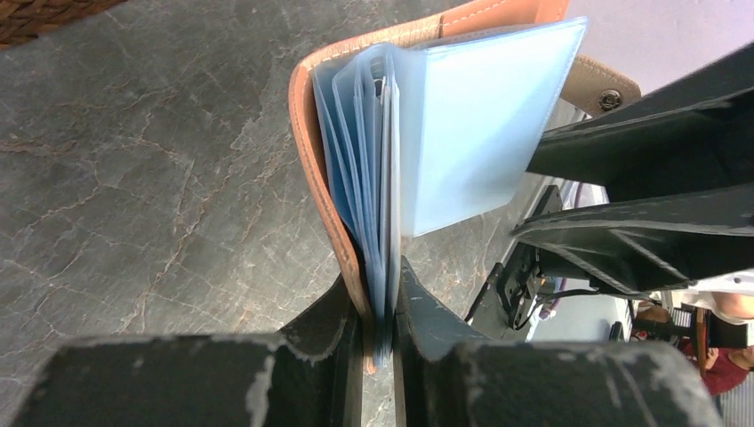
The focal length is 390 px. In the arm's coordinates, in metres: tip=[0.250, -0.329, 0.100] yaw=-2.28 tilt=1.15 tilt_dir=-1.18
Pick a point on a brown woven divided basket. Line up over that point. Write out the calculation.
Brown woven divided basket: at (20, 28)
Spot straight below the gripper: (263, 255)
Error right in the picture ≈ -0.102 m
Error up in the picture ≈ 0.079 m
Picture right, in the arm's axes = (cos(yaw), sin(yaw)) = (cos(-2.28), sin(-2.28)) = (-0.651, -0.759)
Picture up, in the arm's axes = (-sin(yaw), cos(yaw)) = (0.759, -0.651)
Move = error right × picture right + error up × picture up = -0.102 × (-0.651, -0.759) + 0.079 × (0.759, -0.651) = (0.126, 0.026) m
Target = tip + move = (0.250, -0.329) + (0.126, 0.026) = (0.376, -0.303) m
Distance to move = √(0.126² + 0.026²) = 0.129 m
Lined up before moving (within 0.02 m)? 0.129 ≥ 0.02, so no
